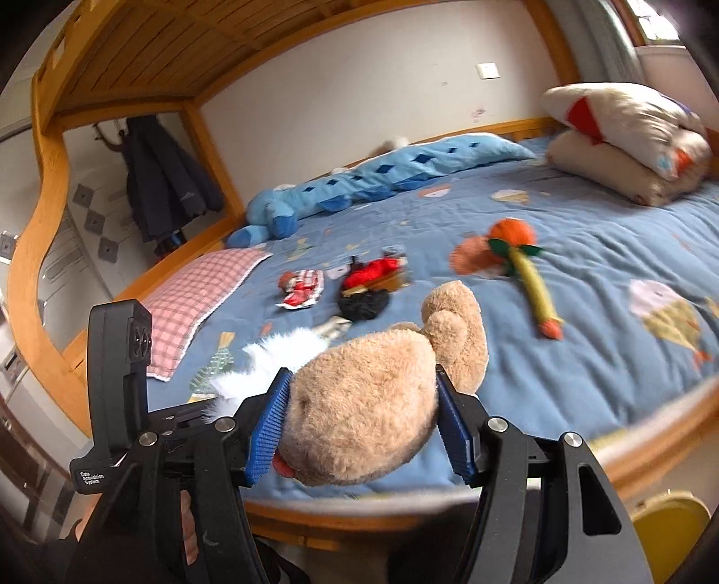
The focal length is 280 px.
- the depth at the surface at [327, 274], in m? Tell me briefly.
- The surface at [327, 274] sits 0.645 m from the camera.
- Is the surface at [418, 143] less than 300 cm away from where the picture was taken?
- yes
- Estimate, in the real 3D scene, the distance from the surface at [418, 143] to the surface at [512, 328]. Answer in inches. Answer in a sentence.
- A straight line from the surface at [418, 143] to the surface at [512, 328] would be 47.4 in long.
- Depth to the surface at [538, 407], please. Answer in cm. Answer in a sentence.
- From where the picture was taken, the surface at [538, 407] is about 20.8 cm away.
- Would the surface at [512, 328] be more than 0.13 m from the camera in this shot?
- yes
